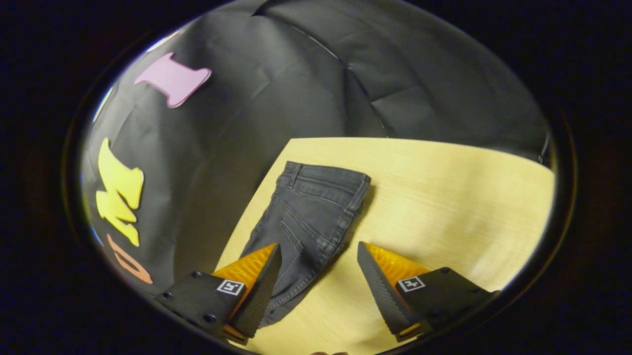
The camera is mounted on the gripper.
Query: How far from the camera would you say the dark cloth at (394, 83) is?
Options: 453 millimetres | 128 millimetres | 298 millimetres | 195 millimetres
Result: 453 millimetres
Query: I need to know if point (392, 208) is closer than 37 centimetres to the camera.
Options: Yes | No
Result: Yes
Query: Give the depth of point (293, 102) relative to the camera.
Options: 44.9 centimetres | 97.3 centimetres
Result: 44.9 centimetres
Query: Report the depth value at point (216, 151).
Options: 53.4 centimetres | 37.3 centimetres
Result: 37.3 centimetres
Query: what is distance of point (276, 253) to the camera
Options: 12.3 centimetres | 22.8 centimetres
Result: 12.3 centimetres
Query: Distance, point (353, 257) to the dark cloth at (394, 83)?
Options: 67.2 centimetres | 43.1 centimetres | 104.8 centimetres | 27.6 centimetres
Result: 67.2 centimetres
